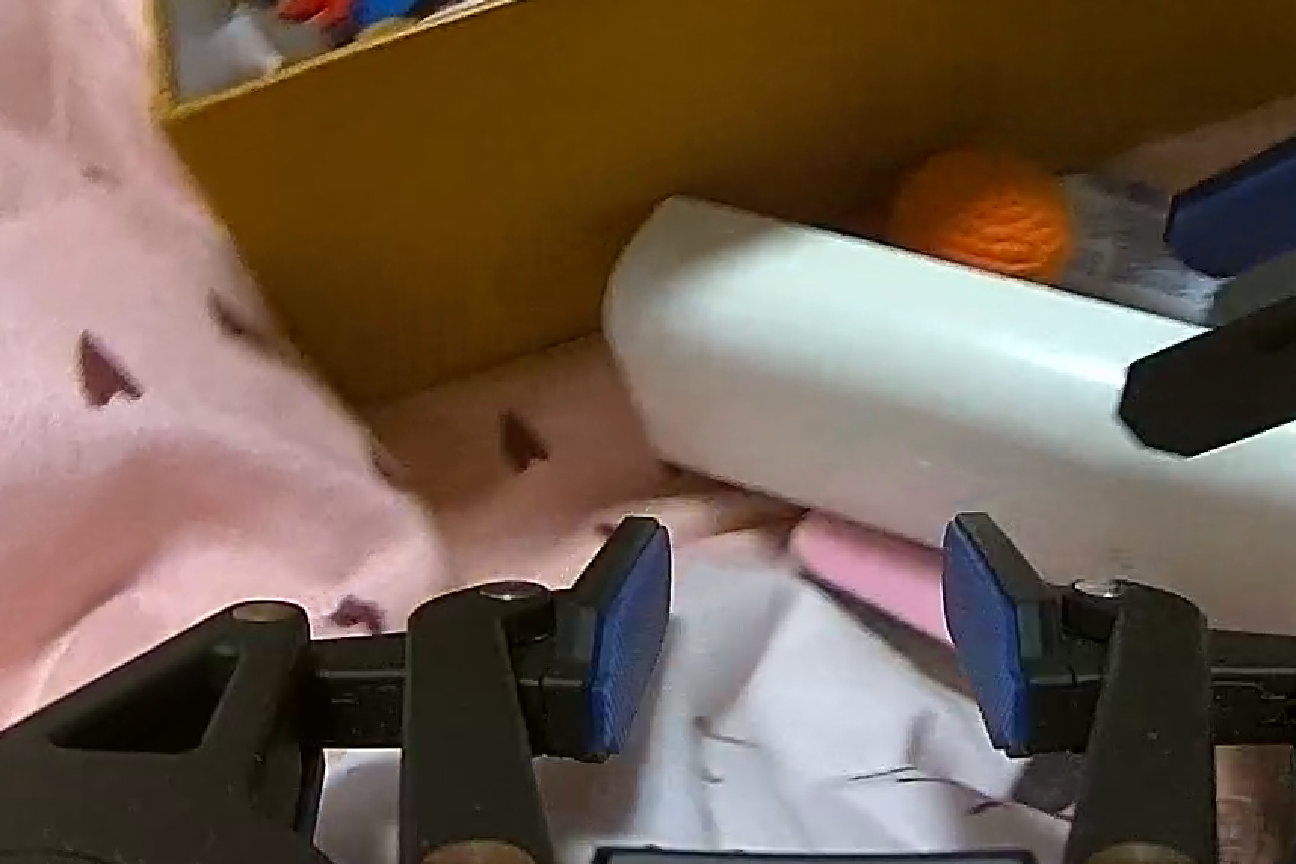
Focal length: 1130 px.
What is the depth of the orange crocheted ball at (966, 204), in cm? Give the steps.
Physical size ≈ 4.0 cm
Opposite edges: (900, 188), (1073, 232)
Size in pixels = √((1073 − 900)² + (232 − 188)²) = 179 px
Depth = focal length × physical size / size in pixels = 1130 × 4.0 / 179 = 25.3 cm
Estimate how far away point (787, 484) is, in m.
0.23
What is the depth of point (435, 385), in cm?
25.1
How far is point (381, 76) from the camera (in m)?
0.16
